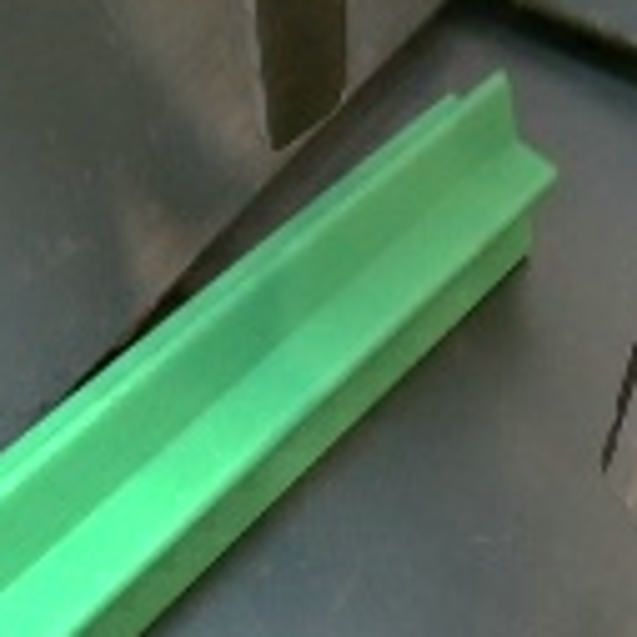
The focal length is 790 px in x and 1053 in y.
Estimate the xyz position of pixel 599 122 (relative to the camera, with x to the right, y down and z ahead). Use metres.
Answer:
(0.078, -0.041, 0.216)

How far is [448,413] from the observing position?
16.7 centimetres

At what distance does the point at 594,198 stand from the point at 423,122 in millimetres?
54

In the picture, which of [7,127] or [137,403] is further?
[7,127]

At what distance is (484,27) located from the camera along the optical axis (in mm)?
247

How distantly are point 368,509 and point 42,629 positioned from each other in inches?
2.44

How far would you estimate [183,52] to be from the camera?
0.643 feet

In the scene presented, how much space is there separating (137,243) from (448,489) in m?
0.082

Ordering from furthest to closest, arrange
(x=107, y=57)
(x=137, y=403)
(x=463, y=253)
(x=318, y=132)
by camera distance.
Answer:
1. (x=318, y=132)
2. (x=107, y=57)
3. (x=463, y=253)
4. (x=137, y=403)

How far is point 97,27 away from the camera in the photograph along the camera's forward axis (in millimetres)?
186

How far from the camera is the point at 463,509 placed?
154 mm

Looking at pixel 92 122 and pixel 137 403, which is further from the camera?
pixel 92 122

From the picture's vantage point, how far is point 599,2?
8.82 inches

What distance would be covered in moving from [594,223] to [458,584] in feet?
0.283

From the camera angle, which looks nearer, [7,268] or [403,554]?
[403,554]

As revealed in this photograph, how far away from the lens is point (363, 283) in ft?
0.530

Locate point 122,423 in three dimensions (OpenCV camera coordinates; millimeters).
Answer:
(-34, 14, 140)

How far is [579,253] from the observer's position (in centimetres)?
18.9

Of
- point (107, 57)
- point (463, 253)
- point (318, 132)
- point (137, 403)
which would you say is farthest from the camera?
point (318, 132)

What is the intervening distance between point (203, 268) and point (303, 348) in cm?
5.1

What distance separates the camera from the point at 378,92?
23.2 cm

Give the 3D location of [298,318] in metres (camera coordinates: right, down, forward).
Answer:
(-0.004, 0.000, 0.156)
